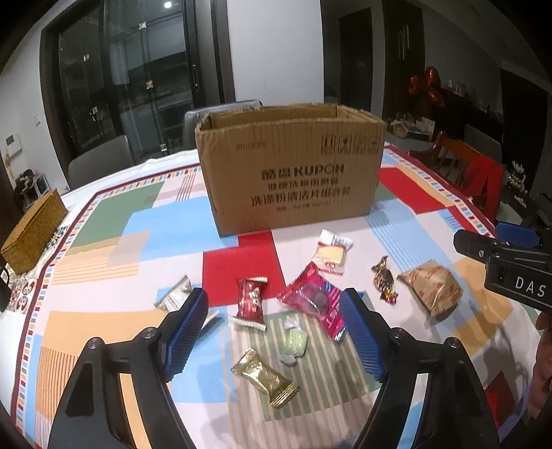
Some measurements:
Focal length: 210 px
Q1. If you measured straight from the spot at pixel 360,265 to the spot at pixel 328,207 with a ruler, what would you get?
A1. 9.0 centimetres.

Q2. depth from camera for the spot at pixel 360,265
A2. 24.2 centimetres.

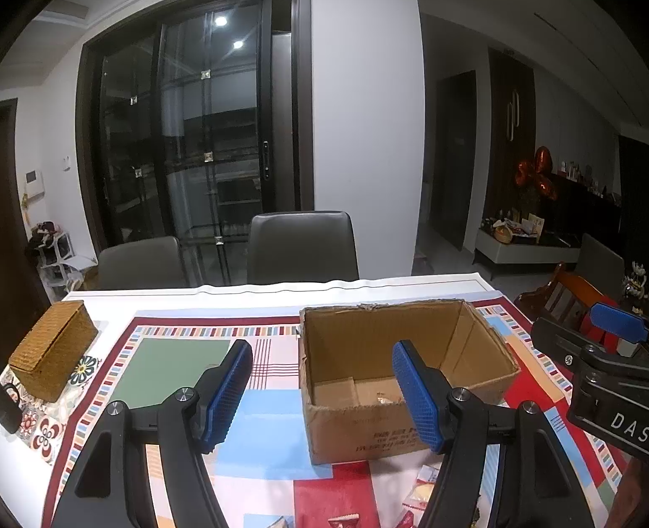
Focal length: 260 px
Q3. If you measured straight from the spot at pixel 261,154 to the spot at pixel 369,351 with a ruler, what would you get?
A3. 122.3 centimetres.

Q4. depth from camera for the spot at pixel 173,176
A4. 128.2 centimetres.

